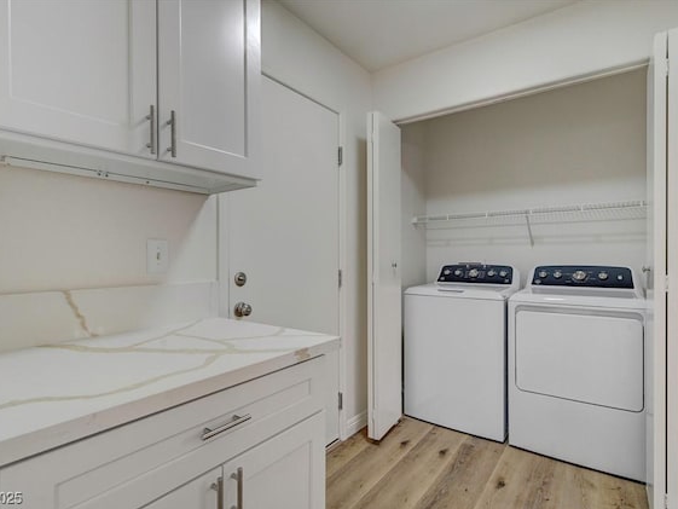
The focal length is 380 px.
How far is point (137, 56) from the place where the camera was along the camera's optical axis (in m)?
1.04

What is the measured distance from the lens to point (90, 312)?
3.97 feet

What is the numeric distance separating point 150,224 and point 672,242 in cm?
192

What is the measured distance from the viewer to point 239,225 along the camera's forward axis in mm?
1716

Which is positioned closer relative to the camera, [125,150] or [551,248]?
[125,150]

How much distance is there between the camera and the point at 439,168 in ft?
10.5

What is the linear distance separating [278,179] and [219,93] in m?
0.70

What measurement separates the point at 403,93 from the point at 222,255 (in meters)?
1.62

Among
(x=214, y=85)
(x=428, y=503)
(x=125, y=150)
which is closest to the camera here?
(x=125, y=150)

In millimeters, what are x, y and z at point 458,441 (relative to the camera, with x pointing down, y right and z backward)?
(1149, 735, -2340)

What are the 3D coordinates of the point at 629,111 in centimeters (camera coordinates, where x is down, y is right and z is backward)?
(-91, 186, -244)

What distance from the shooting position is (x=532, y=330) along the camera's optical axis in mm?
2199

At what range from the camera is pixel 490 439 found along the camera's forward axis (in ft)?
7.68

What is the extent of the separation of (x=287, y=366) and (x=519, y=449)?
1.89 meters

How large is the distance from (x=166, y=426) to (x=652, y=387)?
1.88 m

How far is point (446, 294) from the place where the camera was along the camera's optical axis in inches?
98.9

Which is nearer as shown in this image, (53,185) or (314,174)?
(53,185)

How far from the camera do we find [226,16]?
4.15 ft

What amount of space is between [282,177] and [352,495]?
158 cm

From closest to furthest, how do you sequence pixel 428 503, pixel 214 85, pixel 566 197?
1. pixel 214 85
2. pixel 428 503
3. pixel 566 197

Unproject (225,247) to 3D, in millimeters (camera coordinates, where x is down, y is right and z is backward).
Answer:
(-31, -486, -1639)

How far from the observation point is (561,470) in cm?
202

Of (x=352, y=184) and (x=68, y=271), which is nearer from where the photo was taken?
(x=68, y=271)
